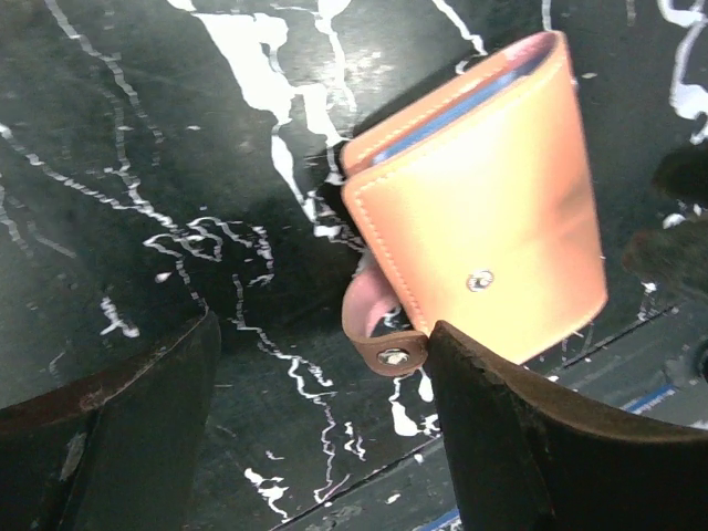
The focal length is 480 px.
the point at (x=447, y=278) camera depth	150mm
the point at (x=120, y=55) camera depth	108mm
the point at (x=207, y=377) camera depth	134mm
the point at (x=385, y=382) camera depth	194mm
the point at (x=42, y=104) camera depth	107mm
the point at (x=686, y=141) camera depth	193mm
